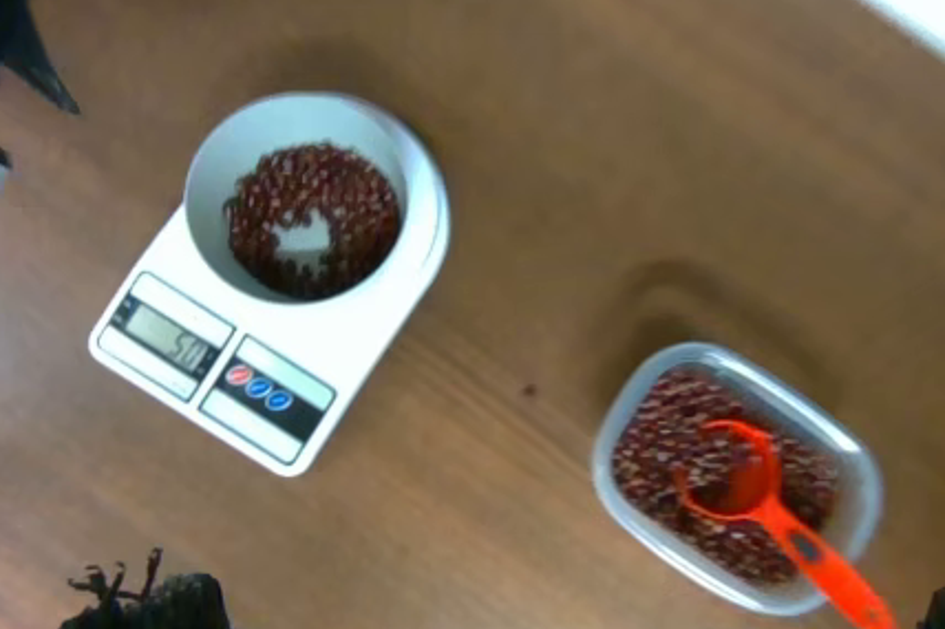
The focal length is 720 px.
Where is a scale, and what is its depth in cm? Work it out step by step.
Location: (250, 358)
Edges: (186, 418), (382, 111)
Size in pixels = √((382 - 186)² + (418 - 111)²) = 364 px
Real size ≈ 22.4 cm
Depth = focal length · real size / size in pixels = 720 · 22.4 / 364 = 44.3 cm
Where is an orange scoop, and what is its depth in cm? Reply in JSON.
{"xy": [751, 502], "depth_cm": 42.6}
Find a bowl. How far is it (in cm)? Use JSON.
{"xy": [791, 599], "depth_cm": 40.1}
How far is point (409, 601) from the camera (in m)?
0.449
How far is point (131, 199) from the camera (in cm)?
46.3
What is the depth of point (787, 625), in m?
0.471
